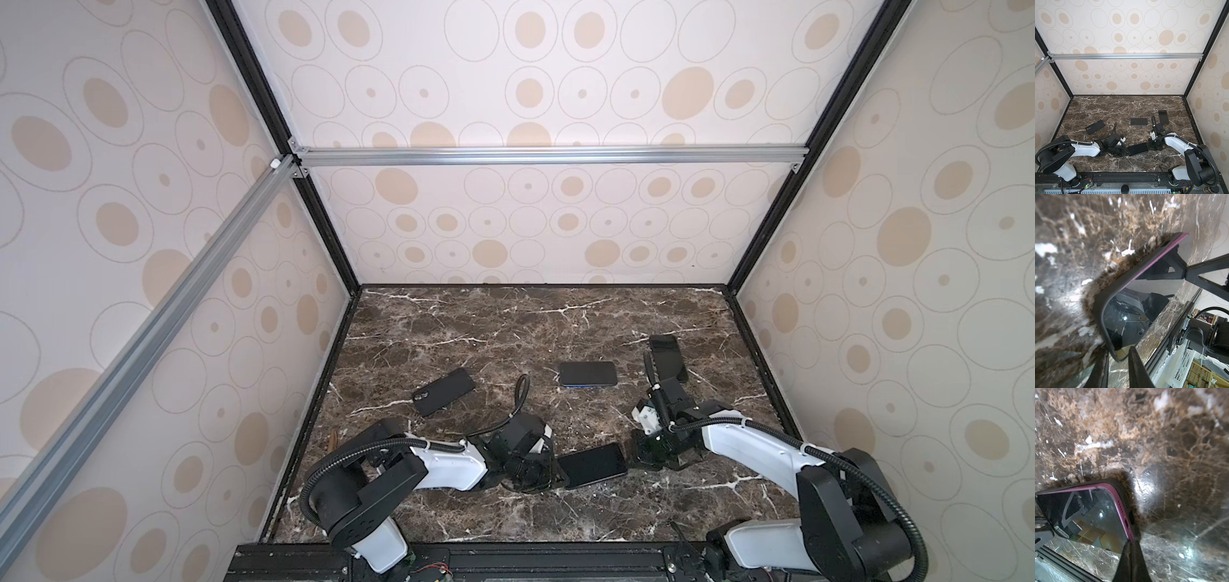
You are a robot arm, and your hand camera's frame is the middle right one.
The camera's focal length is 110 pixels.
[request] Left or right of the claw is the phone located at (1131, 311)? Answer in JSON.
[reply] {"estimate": "right"}
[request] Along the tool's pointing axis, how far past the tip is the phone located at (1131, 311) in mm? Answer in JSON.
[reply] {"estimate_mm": 18}
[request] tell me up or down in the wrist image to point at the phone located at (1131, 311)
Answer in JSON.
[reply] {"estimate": "up"}
